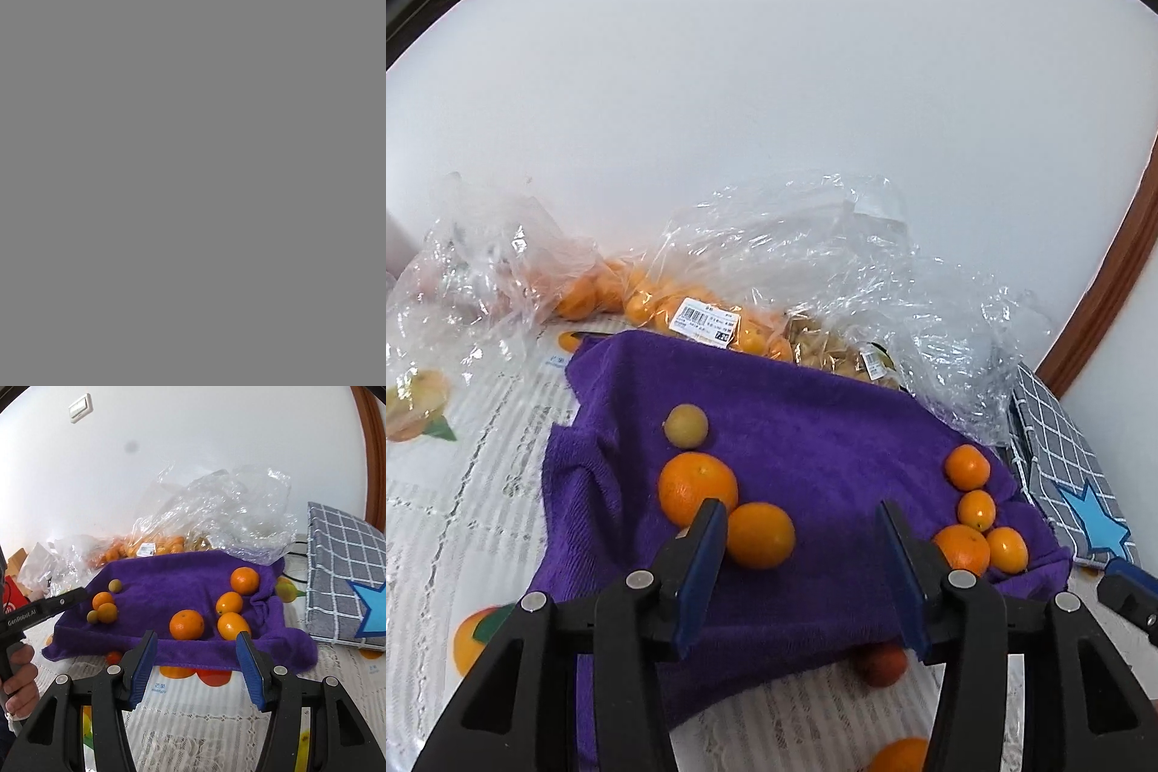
Q: What's the as-the-crow-flies distance from point (660, 243) to the larger orange at (698, 487)?
Options: 57 cm | 120 cm | 27 cm
A: 27 cm
Q: What's the depth to the larger orange at (698, 487)?
Options: 56 cm | 31 cm | 17 cm
A: 17 cm
Q: Farther one, the small orange at (760, 535) or point (974, 485)?
Options: point (974, 485) | the small orange at (760, 535)
A: point (974, 485)
Q: What's the 3D distance the purple towel at (825, 454) to point (775, 147)?
Options: 52 cm | 32 cm
A: 32 cm
Q: In this picture, how far from the camera is point (673, 610)?
Options: 7 cm | 14 cm
A: 7 cm
Q: What's the straight distance from the small orange at (760, 535) over to point (867, 268)?
Options: 32 cm | 60 cm | 17 cm
A: 32 cm
